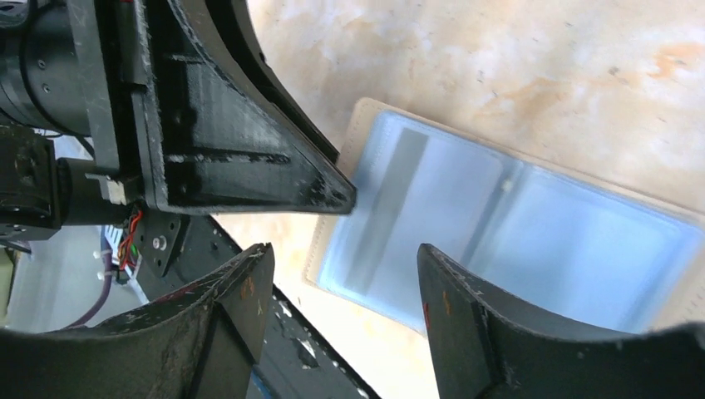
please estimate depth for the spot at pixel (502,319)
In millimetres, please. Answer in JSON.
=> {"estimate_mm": 74}
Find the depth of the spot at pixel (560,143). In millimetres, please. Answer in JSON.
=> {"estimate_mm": 156}
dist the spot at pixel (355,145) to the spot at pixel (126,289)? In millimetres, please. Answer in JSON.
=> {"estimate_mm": 336}
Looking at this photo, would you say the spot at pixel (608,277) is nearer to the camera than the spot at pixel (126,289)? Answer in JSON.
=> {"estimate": true}
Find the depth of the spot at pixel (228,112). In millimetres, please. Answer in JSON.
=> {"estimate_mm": 142}
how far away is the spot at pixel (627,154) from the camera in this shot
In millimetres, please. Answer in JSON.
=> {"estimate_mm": 142}
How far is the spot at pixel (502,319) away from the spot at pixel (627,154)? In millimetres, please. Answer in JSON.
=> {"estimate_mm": 112}
